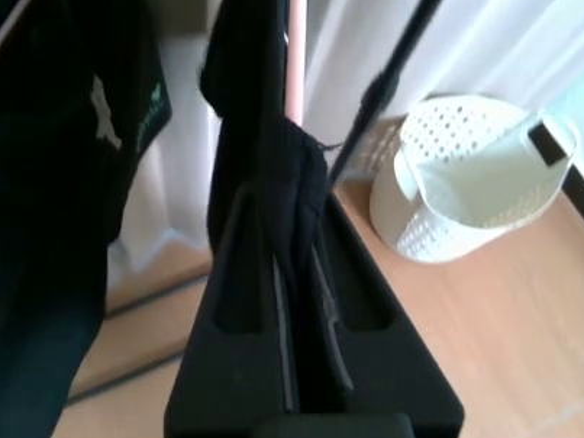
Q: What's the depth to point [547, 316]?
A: Approximately 145 cm.
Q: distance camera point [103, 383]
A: Approximately 115 cm.
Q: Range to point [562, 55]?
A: Approximately 129 cm.
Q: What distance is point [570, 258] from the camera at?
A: Approximately 156 cm.
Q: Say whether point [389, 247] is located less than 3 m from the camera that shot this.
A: Yes.
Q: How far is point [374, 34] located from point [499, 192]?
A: Approximately 75 cm.
